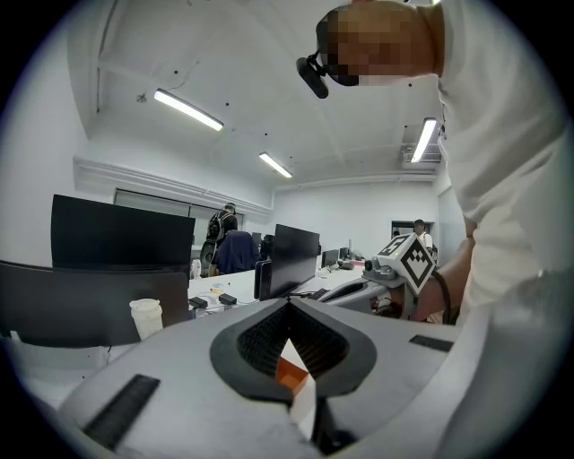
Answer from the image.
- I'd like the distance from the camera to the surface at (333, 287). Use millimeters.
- about 1103 millimeters
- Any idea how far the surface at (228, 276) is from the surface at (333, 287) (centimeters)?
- about 96.8 centimeters
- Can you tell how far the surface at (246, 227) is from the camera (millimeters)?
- about 4413 millimeters
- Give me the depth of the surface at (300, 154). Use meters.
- about 3.466 meters
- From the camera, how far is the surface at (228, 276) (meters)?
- about 1.180 meters
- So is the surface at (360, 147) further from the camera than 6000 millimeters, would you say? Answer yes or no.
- no
